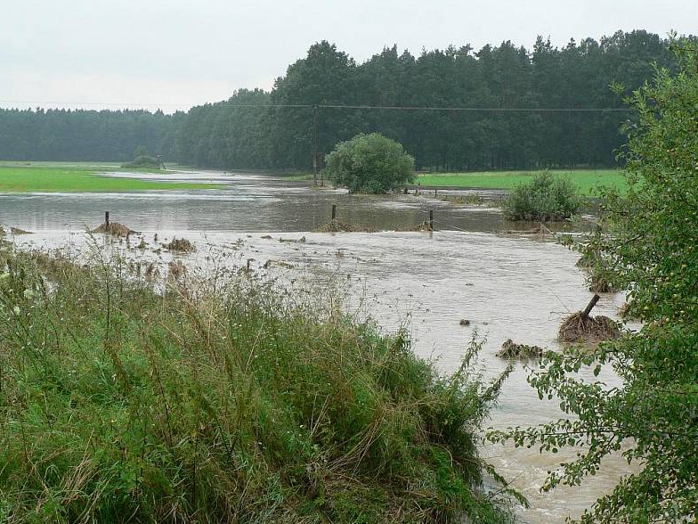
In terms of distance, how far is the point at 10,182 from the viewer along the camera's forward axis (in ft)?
259

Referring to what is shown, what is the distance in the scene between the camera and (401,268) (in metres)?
23.1

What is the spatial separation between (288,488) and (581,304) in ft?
44.9

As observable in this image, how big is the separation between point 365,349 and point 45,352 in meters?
2.86

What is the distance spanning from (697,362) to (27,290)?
17.6ft

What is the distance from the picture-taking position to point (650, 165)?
586 cm

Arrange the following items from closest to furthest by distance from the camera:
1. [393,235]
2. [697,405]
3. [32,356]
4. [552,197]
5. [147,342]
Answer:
1. [697,405]
2. [147,342]
3. [32,356]
4. [393,235]
5. [552,197]

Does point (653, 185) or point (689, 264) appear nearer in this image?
point (689, 264)

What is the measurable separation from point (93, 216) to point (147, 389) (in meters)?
37.6

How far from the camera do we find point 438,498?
6046mm

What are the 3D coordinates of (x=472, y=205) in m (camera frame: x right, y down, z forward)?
(8.67, -3.98, 55.68)

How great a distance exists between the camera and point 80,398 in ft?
17.9

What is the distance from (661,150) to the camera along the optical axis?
566cm

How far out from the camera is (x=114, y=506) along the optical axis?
4.77m

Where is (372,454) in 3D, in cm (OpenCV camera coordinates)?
(18, 149, 616)

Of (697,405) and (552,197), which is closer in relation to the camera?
(697,405)

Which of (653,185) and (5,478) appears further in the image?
(653,185)

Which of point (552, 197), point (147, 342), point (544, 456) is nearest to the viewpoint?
point (147, 342)

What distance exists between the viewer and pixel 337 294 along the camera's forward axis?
8.69 m

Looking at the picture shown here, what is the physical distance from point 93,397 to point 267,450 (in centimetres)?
139

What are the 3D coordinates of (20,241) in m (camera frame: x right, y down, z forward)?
(-10.49, -0.64, 25.27)

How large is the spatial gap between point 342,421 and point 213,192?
215 feet

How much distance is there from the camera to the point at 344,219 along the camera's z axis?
41.9 m
